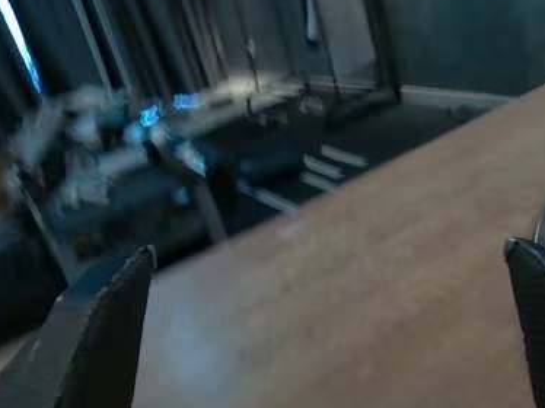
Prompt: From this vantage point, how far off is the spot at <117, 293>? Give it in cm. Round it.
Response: About 9 centimetres

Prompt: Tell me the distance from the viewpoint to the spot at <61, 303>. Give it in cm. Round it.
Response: About 9 centimetres

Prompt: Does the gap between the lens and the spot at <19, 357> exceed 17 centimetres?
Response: No

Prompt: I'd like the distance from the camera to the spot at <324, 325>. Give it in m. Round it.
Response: About 0.40 metres

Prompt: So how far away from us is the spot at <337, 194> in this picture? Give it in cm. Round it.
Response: About 59 centimetres

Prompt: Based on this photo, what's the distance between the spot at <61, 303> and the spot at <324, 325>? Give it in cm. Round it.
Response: About 33 centimetres

